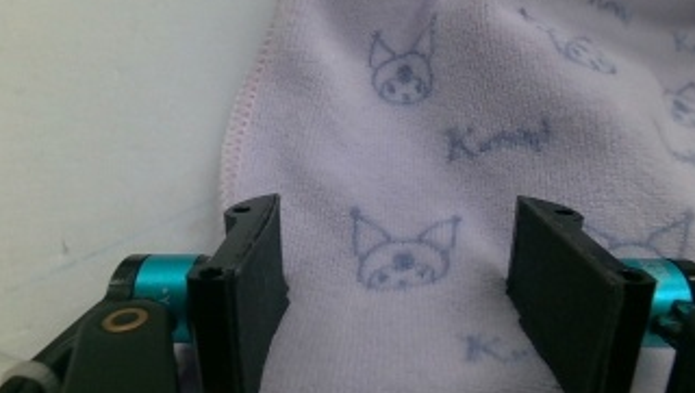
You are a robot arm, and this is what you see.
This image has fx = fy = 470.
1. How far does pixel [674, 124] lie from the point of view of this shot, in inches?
6.0in
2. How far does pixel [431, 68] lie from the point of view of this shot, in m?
0.141m
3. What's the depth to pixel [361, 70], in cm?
14.0cm
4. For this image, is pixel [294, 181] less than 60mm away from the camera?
no
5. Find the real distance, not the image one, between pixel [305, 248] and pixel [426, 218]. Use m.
0.029m
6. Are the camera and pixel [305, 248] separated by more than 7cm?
yes
